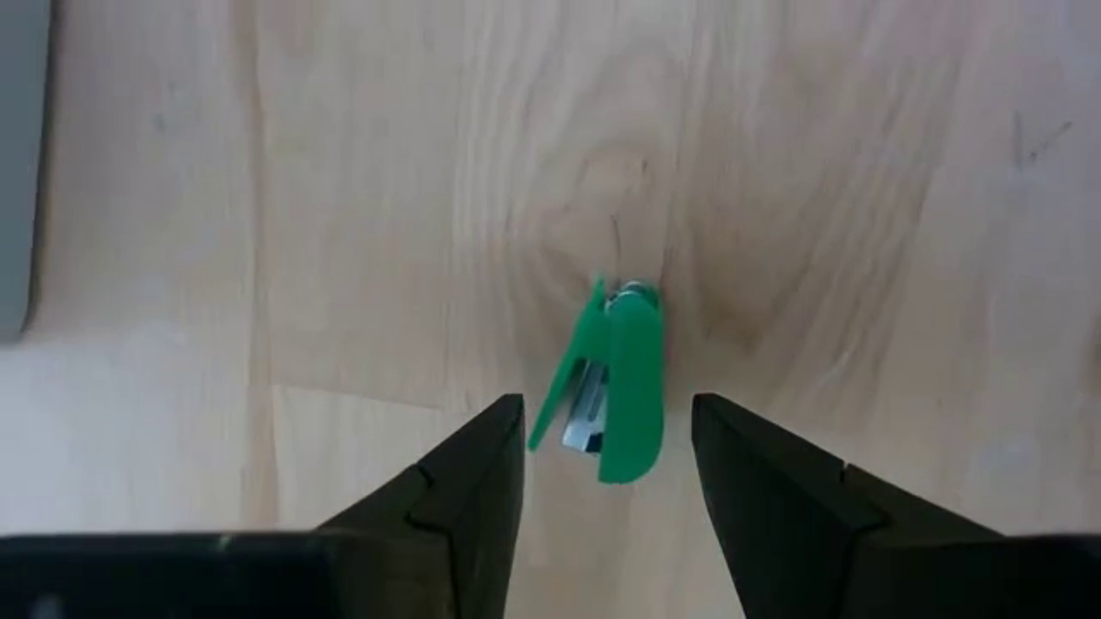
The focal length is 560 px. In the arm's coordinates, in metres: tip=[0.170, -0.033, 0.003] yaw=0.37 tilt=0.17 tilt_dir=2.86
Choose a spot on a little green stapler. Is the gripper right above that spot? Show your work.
Little green stapler: at (615, 382)
Spot straight below the gripper: (606, 412)
Error right in the picture ≈ 0.001 m
Error up in the picture ≈ 0.006 m
Picture right, in the arm's axes = (cos(yaw), sin(yaw)) = (cos(0.37), sin(0.37)) = (0.932, 0.362)
Picture up, in the arm's axes = (-sin(yaw), cos(yaw)) = (-0.362, 0.932)
Move = error right · picture right + error up · picture up = 0.001 · (0.932, 0.362) + 0.006 · (-0.362, 0.932) = (-0.001, 0.006) m
New position = tip + move = (0.170, -0.033) + (-0.001, 0.006) = (0.169, -0.027) m
Distance to move = √((-0.001)² + 0.006²) = 0.006 m
Lined up (within 0.02 m)? 0.006 < 0.02, so yes
